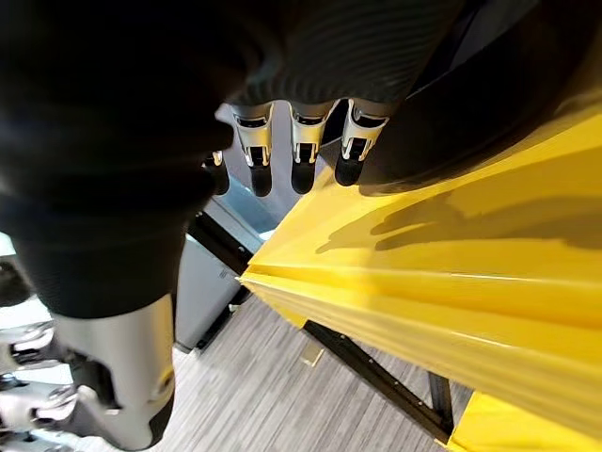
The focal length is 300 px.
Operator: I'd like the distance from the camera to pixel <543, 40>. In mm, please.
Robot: 125 mm
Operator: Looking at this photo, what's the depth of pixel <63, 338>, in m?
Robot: 0.070 m
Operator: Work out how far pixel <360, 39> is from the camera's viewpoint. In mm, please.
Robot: 65 mm
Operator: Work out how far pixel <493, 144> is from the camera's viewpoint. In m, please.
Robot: 0.140 m
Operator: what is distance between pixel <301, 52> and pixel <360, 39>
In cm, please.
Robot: 1.3 cm
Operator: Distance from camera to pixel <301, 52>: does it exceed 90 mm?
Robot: No
